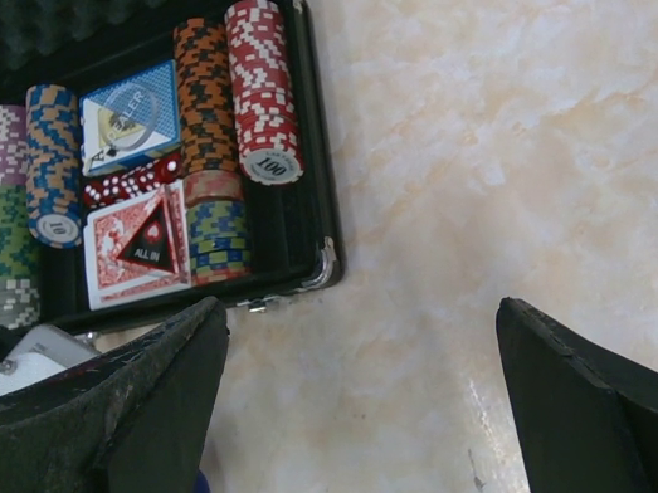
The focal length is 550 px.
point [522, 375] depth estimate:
12.3 cm
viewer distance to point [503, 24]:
32.2 cm
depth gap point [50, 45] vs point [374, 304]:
9.4 cm
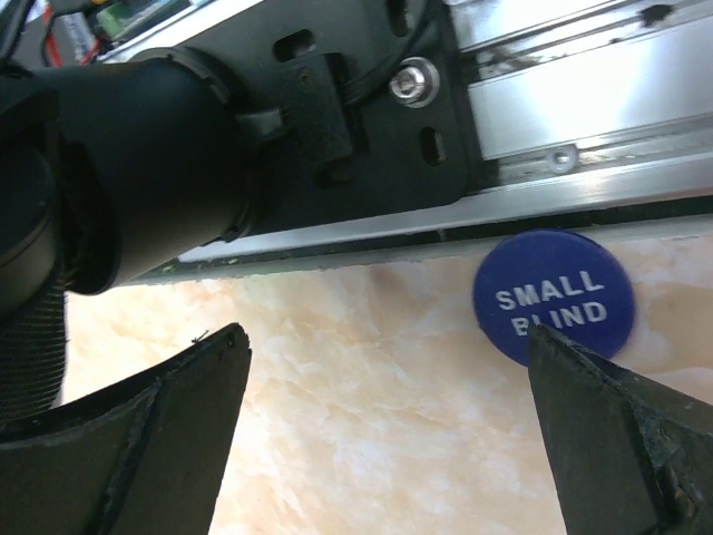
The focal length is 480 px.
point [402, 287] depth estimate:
17.2 cm
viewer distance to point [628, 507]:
7.9 cm
